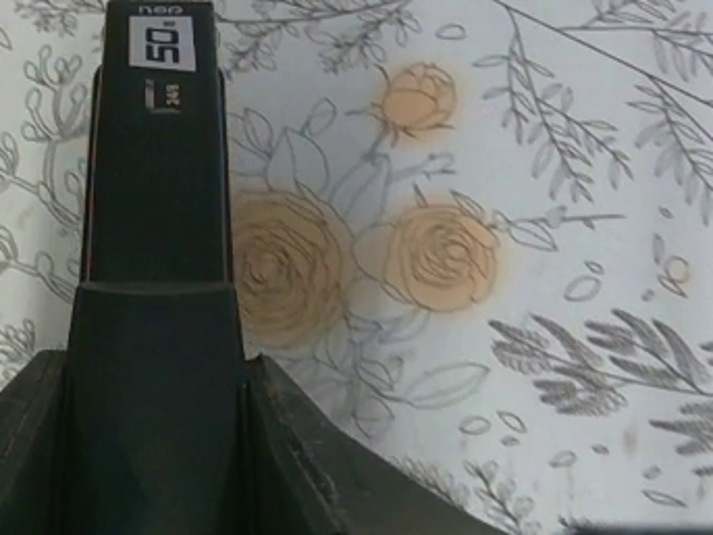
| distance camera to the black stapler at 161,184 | 149 mm |
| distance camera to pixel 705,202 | 240 mm |
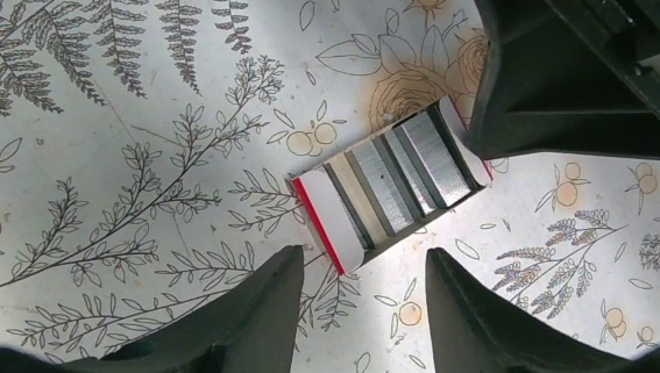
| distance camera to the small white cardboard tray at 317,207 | 175 mm |
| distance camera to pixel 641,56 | 95 mm |
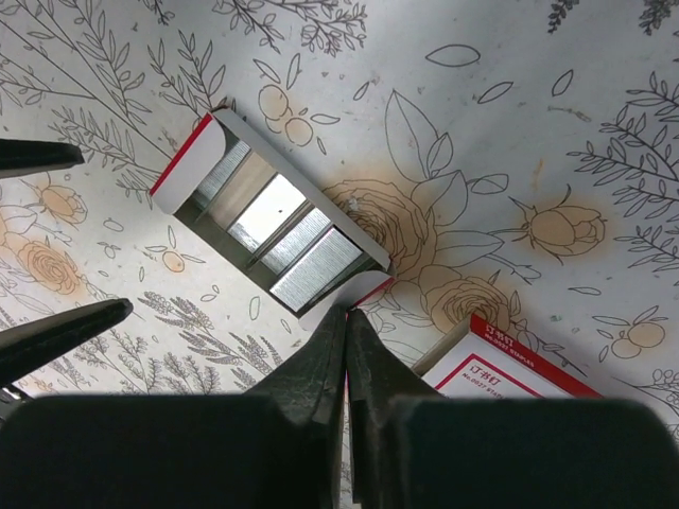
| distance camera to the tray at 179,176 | 137 mm |
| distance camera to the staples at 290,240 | 145 mm |
